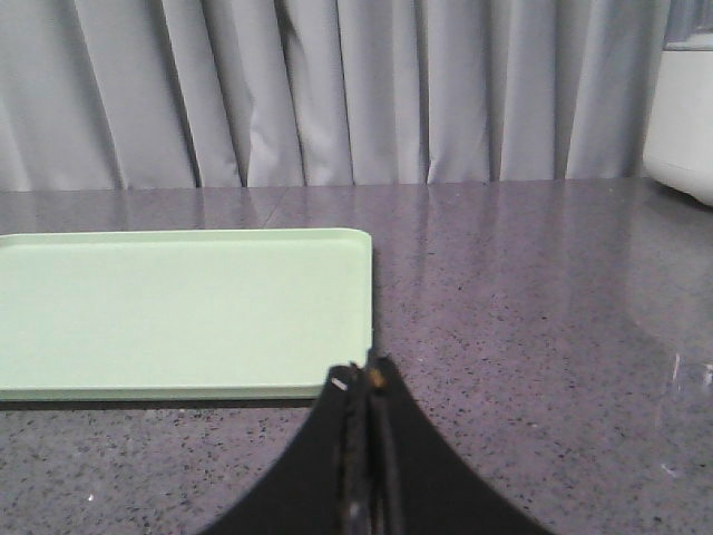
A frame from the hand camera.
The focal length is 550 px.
* **the tray at pixel (179, 311) depth (m):** 0.395
* **shallower of the spot at (587, 273) and the spot at (658, 103):** spot at (587, 273)
* **real distance the spot at (167, 340) to the tray at pixel (179, 311) (m):** 0.043
